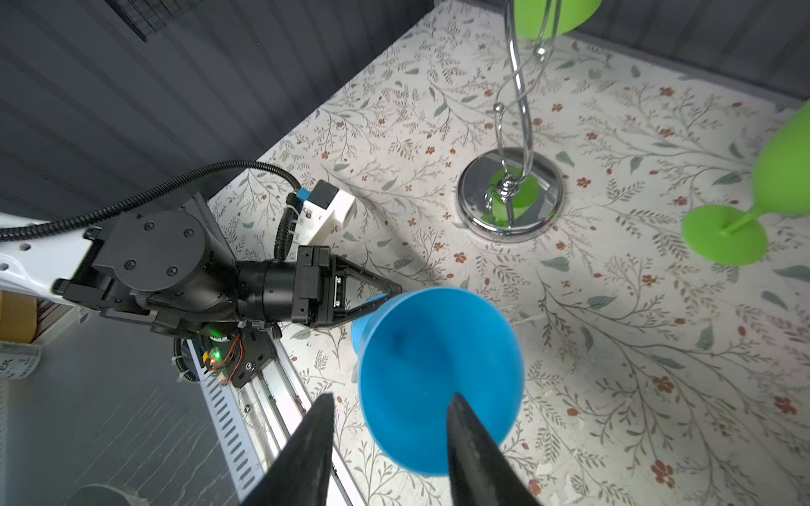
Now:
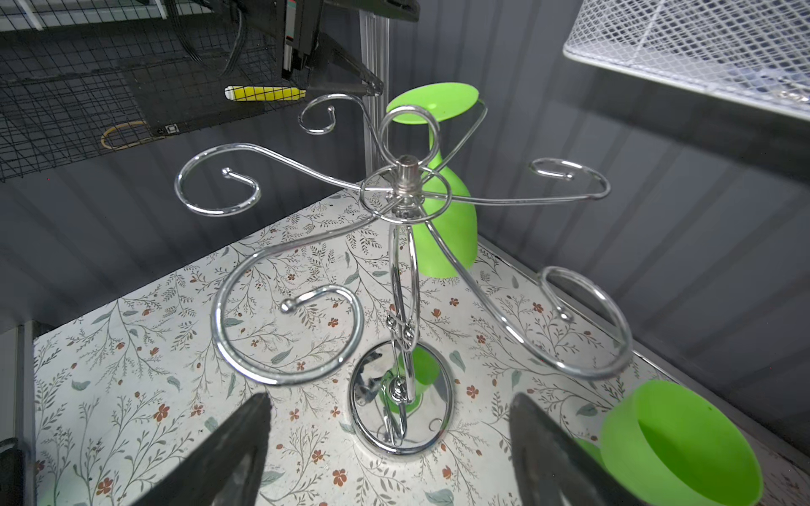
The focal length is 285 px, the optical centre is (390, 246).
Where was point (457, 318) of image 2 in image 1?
[562, 122]
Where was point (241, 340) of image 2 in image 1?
[352, 178]
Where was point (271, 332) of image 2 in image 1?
[376, 168]
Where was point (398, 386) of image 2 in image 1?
[504, 186]
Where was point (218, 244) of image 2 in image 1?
[308, 110]
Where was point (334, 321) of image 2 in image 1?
[431, 149]
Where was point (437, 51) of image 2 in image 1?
out of view
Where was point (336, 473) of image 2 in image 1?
[456, 255]
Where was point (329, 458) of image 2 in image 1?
[448, 246]
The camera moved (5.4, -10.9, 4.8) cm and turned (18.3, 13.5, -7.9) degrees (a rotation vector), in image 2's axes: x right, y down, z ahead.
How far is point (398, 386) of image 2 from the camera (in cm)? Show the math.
Match in image 1: (504, 186)
Lens distortion: small, but non-square pixels can throw off triangulation
Depth by eye: about 38.5 cm
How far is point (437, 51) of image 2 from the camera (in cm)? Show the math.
Match in image 1: out of view, so can't triangulate
Depth by eye: about 53.1 cm
